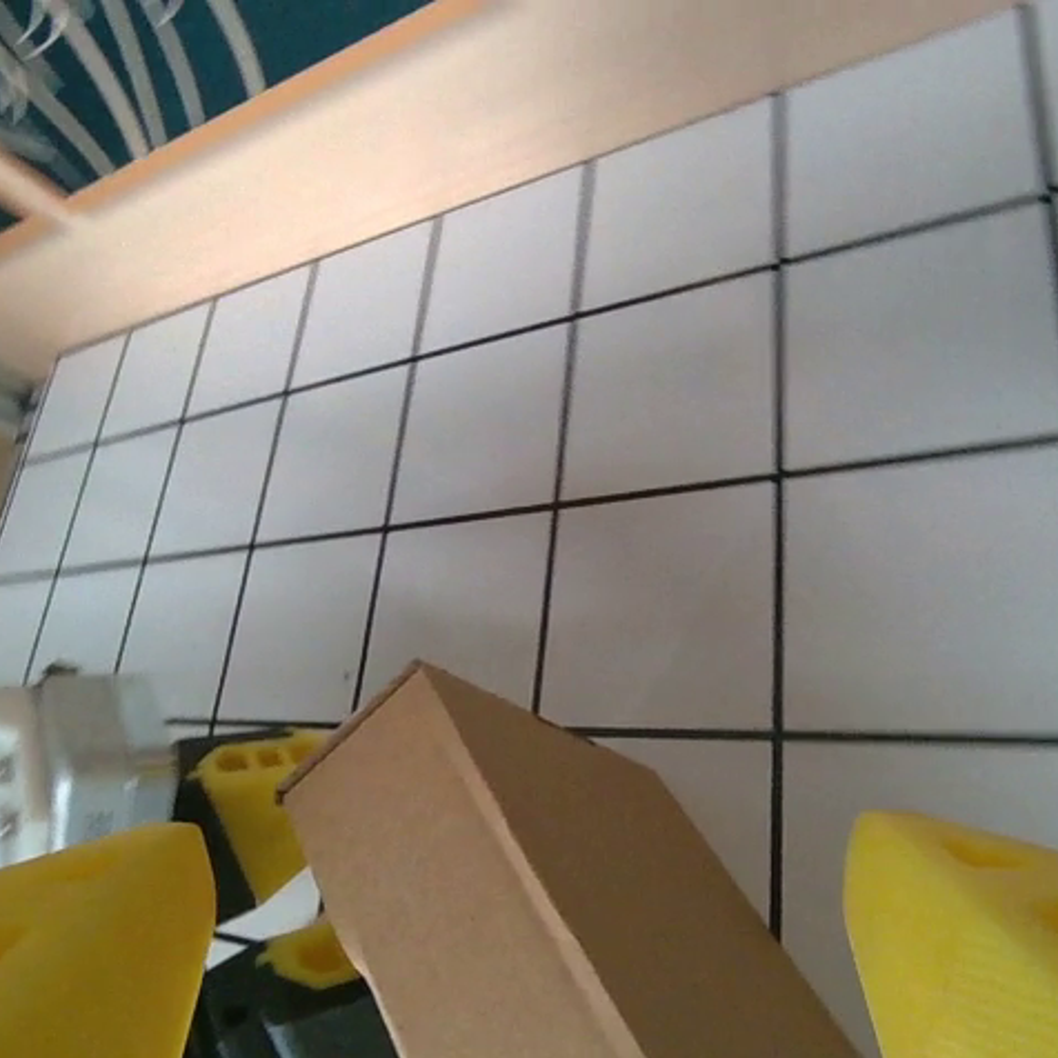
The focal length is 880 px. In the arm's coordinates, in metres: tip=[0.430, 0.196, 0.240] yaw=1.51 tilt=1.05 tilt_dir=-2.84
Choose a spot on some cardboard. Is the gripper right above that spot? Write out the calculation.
Cardboard: at (527, 899)
Where the gripper would land: (922, 949)
Error right in the image ~ -0.046 m
Error up in the image ~ 0.006 m
Image right, in the arm's axes = (cos(yaw), sin(yaw)) = (cos(1.51), sin(1.51)) = (0.061, 0.998)
Image up, in the arm's axes = (-sin(yaw), cos(yaw)) = (-0.998, 0.061)
Move = error right * image right + error up * image up = -0.046 * (0.061, 0.998) + 0.006 * (-0.998, 0.061) = (-0.009, -0.046) m
Goal = tip + move = (0.430, 0.196) + (-0.009, -0.046) = (0.421, 0.150) m
Distance to move = sqrt((-0.009)**2 + (-0.046)**2) = 0.047 m
Lined up (within 0.02 m)? 0.047 >= 0.02, so no
